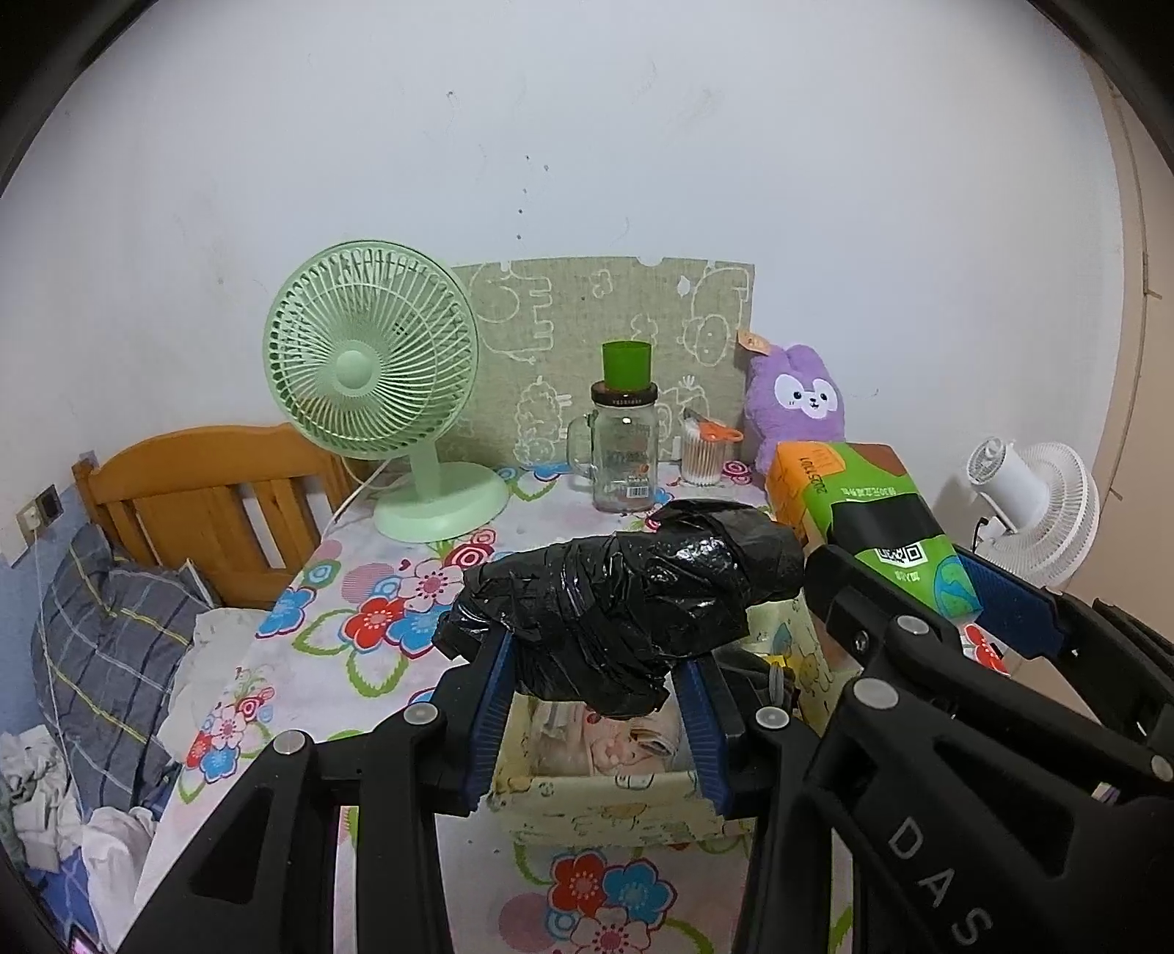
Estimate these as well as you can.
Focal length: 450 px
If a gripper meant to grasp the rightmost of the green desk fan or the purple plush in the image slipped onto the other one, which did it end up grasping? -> The green desk fan
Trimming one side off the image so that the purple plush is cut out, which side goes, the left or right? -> Right
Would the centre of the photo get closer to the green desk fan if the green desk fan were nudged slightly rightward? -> Yes
